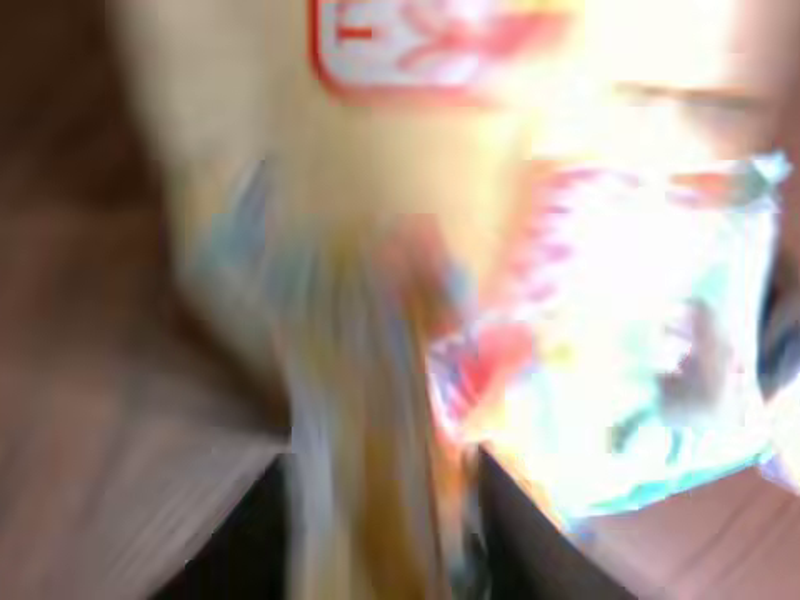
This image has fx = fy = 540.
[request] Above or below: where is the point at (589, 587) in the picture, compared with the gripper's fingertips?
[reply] Below.
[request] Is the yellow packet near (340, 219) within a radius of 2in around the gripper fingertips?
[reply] No.
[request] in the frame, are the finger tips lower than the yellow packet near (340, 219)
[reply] Yes.
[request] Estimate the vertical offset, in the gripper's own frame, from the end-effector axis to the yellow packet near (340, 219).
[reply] 0.9in up.
